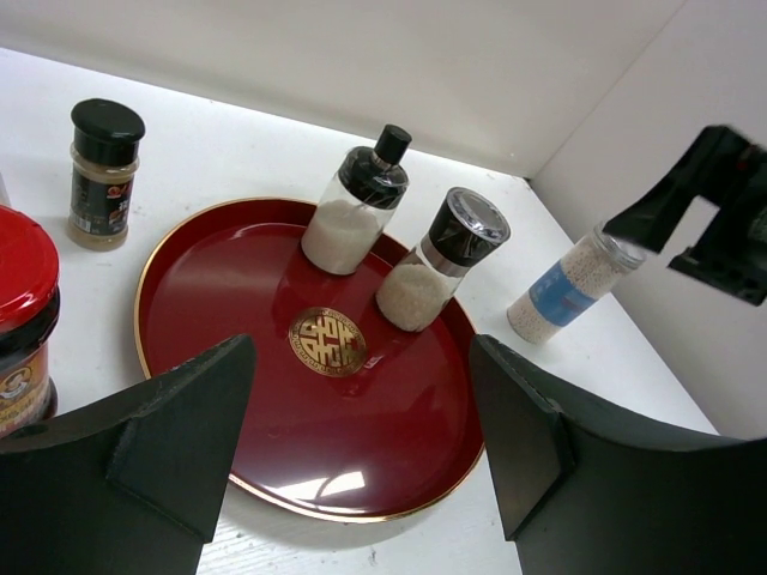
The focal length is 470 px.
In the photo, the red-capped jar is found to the left of the gripper.
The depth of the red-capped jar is 17.5 centimetres.
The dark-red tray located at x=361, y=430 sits 22.1 centimetres from the gripper's fingertips.
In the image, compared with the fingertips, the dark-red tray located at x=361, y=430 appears lower.
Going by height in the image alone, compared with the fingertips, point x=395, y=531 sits lower.
